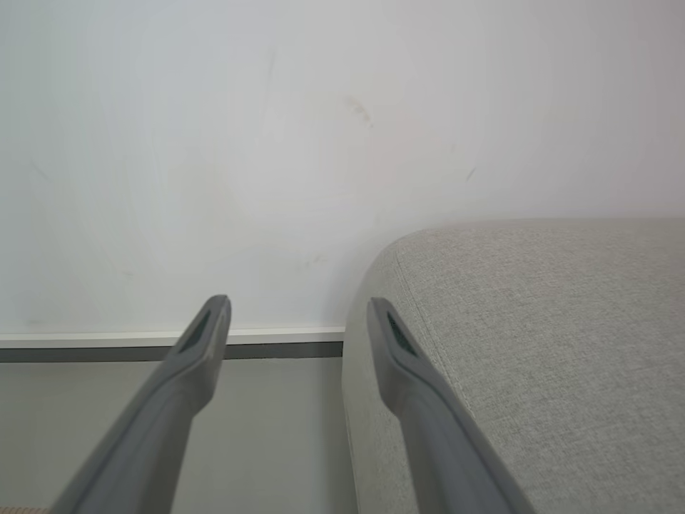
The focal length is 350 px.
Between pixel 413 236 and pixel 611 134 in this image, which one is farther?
pixel 611 134

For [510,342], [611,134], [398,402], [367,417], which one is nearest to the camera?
[398,402]

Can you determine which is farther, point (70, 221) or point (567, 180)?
point (567, 180)

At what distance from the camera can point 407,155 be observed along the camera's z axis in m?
0.480

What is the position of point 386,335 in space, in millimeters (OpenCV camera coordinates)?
(10, 20, 87)

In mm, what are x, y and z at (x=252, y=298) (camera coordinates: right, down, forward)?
(-155, 69, 569)

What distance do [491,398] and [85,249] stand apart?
1.839ft

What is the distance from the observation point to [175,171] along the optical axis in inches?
17.62

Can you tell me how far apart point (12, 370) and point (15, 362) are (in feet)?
0.067

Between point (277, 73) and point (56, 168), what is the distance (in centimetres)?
31.6

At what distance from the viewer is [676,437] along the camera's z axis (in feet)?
0.548

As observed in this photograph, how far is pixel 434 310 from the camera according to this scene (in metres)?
0.276

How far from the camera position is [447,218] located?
1.759 ft

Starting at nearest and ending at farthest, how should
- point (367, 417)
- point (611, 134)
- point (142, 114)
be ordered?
point (367, 417) → point (142, 114) → point (611, 134)

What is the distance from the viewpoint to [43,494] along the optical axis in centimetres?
38.7

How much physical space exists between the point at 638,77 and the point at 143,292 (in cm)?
75.1

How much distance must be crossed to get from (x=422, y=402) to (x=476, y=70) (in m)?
0.466

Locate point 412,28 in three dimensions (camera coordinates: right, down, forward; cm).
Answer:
(7.6, -25.3, 40.9)

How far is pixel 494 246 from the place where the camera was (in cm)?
32.5

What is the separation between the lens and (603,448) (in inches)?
6.66

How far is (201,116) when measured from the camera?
16.56 inches

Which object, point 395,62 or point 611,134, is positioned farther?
point 611,134

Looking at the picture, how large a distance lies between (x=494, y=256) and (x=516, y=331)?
88 millimetres
